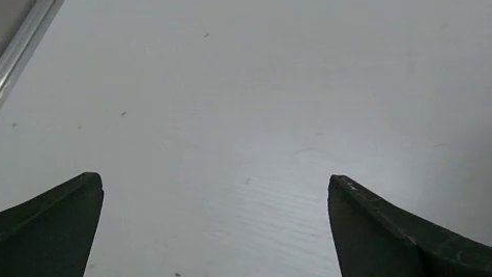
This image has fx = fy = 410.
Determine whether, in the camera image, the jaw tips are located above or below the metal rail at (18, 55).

below

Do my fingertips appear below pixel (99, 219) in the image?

no

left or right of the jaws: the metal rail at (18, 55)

left

